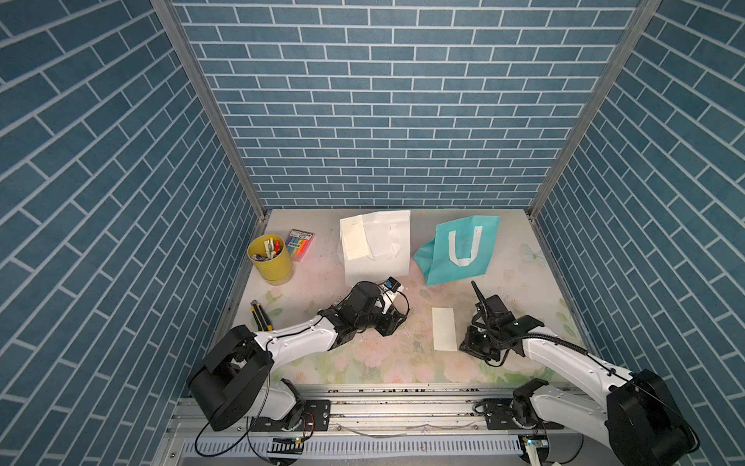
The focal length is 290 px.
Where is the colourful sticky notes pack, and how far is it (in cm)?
(298, 242), 111.0 cm
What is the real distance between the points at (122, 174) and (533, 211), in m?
1.363
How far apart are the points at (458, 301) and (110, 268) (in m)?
0.911
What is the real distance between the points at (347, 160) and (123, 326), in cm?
78.3
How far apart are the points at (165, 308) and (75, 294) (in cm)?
22.3
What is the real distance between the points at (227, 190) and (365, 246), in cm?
54.7
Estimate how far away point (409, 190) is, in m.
1.183
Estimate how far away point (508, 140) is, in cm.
101.5
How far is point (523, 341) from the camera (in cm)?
59.7
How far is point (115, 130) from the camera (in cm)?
58.9
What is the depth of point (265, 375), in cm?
44.0
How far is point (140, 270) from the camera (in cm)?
65.0
